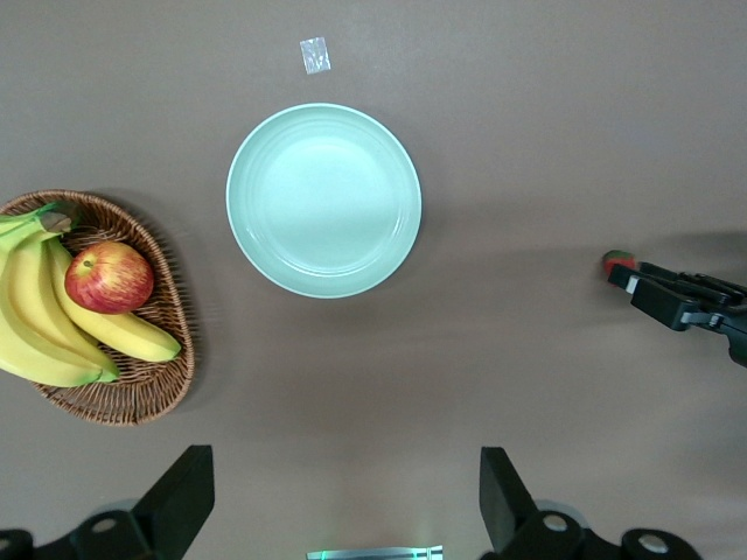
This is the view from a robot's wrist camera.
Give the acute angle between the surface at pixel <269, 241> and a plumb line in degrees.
68

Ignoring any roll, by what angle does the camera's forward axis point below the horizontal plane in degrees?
71

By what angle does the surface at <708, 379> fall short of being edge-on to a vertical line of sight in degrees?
90

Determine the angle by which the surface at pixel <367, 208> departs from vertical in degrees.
88

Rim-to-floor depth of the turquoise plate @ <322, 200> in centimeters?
2

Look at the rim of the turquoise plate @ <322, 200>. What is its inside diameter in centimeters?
19

